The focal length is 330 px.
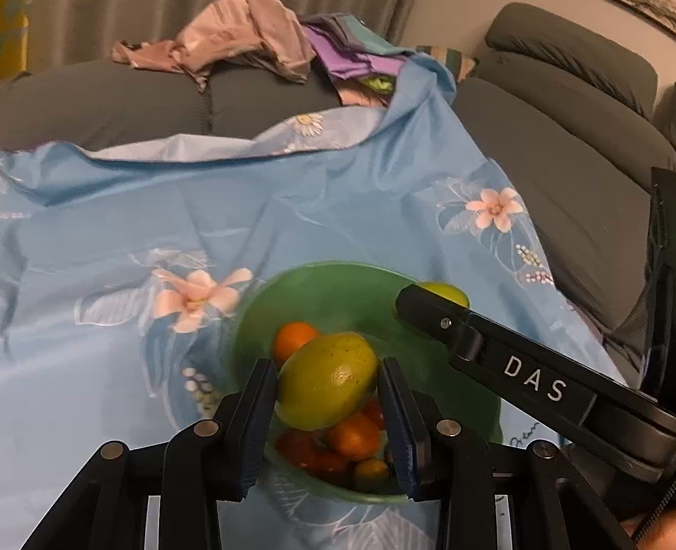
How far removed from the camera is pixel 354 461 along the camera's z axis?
213mm

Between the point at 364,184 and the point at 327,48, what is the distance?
29.5 centimetres

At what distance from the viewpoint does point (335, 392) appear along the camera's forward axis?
0.11 metres

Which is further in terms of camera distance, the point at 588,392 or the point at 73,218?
the point at 73,218

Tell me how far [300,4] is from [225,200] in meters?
0.88

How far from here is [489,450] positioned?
0.220ft

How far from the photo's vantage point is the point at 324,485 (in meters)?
0.14

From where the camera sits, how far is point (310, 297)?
28.7cm

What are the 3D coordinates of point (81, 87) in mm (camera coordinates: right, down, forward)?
(-415, -310, 345)

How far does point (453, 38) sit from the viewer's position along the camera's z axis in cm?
100.2

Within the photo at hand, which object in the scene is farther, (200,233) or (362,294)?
(200,233)

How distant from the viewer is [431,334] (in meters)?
0.14

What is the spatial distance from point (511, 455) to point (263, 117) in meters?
0.60

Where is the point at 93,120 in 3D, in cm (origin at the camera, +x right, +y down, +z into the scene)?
(-37.8, -24.5, 36.5)

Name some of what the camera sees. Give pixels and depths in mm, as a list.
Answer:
- yellow-green fruit (326,380): 111 mm
- green bowl (326,290): 293 mm
- dark grey sofa (571,130): 628 mm
- crumpled pinkish garment (235,34): 431 mm
- light blue cloth (66,315): 220 mm

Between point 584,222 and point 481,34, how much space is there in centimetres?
87.5

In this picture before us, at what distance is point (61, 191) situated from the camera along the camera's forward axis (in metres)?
0.35

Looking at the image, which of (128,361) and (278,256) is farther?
(278,256)
